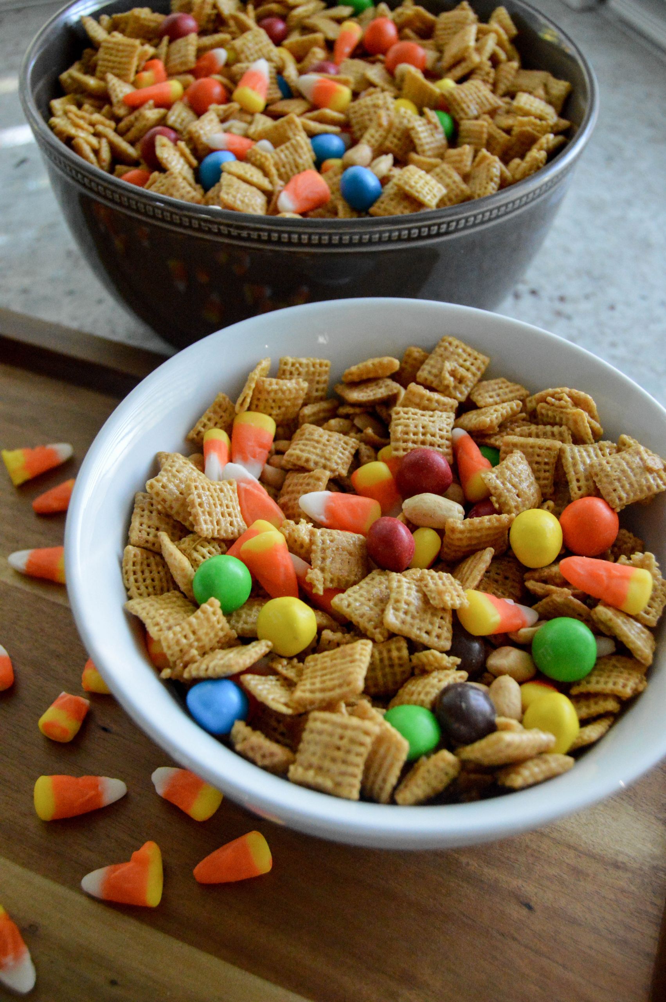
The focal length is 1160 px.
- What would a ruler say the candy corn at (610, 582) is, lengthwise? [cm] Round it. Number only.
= 2
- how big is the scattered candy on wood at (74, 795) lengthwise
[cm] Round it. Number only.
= 2
